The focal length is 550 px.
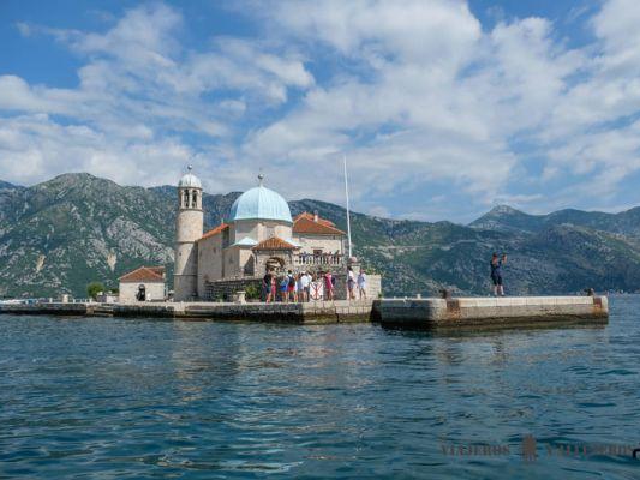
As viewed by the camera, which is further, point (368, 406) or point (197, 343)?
point (197, 343)

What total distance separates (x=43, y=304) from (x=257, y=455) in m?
55.3

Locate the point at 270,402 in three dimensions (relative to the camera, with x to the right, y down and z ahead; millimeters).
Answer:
(-859, 2845, 9637)

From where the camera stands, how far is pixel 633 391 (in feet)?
33.2

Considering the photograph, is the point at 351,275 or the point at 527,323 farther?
the point at 351,275

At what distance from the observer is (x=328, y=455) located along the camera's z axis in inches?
262

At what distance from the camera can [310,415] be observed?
861cm

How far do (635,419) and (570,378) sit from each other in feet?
11.3

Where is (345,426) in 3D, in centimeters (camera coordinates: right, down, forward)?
(36, 269, 791)

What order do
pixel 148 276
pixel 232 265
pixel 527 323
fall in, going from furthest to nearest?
pixel 148 276 > pixel 232 265 > pixel 527 323

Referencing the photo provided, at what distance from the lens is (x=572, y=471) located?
6.00 metres

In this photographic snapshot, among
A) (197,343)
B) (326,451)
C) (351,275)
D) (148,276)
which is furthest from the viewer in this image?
(148,276)

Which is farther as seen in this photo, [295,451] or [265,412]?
[265,412]

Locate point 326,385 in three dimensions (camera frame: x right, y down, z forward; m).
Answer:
(0.12, 2.95, 11.12)

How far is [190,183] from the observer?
60371 millimetres

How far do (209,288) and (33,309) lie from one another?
1854 centimetres

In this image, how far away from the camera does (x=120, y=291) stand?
220 ft

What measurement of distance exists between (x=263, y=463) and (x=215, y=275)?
50314 mm

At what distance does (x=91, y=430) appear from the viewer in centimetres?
800

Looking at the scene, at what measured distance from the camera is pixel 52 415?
29.3 ft

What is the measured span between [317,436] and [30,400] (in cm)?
602

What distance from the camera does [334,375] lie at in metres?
12.4

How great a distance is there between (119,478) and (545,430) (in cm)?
550
